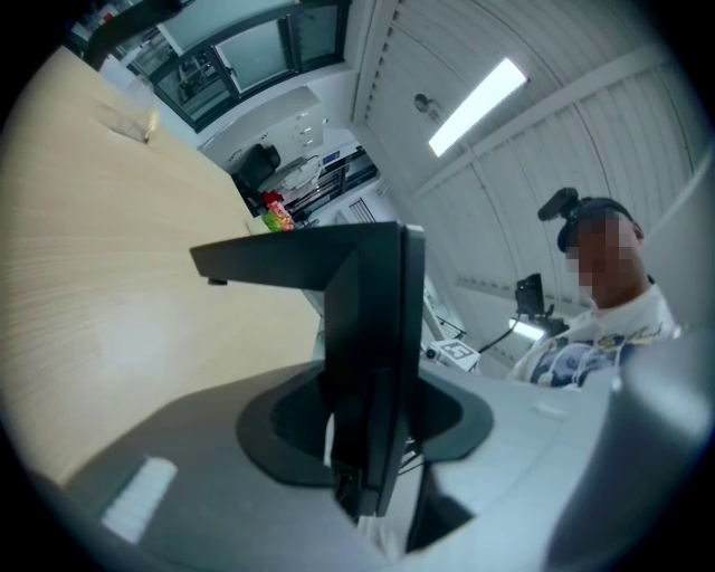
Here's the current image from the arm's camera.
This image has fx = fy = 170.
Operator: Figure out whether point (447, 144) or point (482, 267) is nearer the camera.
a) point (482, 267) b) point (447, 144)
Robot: b
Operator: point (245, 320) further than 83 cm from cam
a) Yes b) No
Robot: b
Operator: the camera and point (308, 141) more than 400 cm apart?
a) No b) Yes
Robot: a
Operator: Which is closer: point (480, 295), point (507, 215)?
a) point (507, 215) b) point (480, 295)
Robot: a
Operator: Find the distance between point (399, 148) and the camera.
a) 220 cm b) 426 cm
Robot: a
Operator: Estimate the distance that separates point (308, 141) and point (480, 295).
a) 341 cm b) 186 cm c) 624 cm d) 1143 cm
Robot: a
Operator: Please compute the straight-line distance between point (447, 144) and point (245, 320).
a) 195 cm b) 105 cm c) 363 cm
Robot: a
